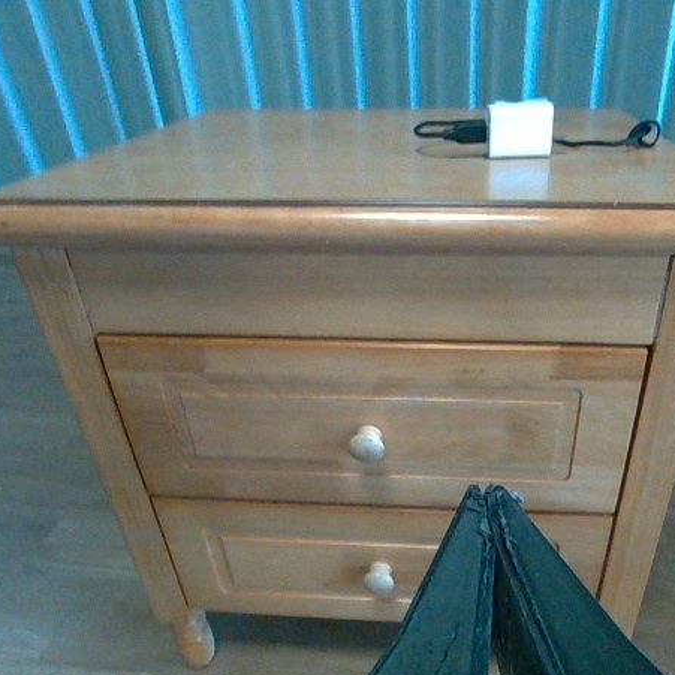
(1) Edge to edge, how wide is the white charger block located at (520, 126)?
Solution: Around 47 mm.
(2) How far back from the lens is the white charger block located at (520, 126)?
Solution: Around 431 mm.
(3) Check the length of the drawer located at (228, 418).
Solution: Around 368 mm.
